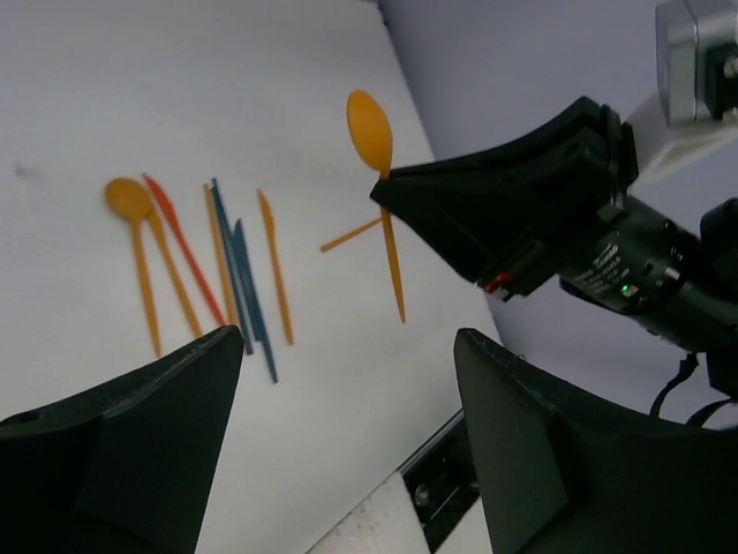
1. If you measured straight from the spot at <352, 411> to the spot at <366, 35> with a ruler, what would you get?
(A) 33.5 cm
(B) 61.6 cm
B
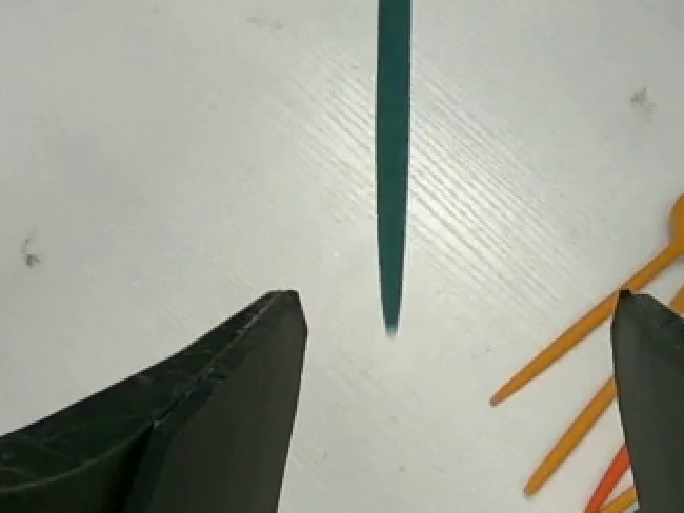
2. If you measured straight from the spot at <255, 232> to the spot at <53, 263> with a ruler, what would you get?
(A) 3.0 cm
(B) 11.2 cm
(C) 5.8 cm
B
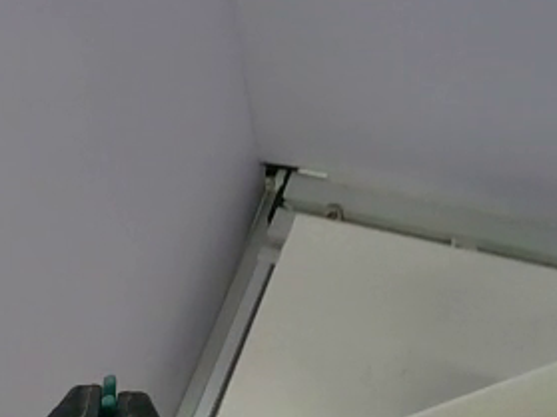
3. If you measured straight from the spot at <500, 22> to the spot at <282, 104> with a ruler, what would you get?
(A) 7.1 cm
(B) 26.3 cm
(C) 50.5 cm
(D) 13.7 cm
D
